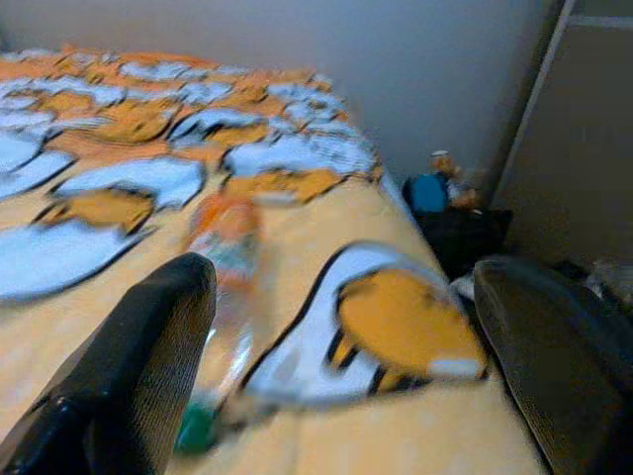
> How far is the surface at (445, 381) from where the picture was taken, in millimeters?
That's 254 mm.
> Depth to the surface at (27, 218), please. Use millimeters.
Looks like 362 mm.
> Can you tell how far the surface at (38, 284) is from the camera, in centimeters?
Looks like 28.8 cm.
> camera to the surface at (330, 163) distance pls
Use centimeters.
Depth: 54.0 cm.
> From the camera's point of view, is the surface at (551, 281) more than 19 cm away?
no
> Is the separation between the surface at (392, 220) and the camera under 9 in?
no
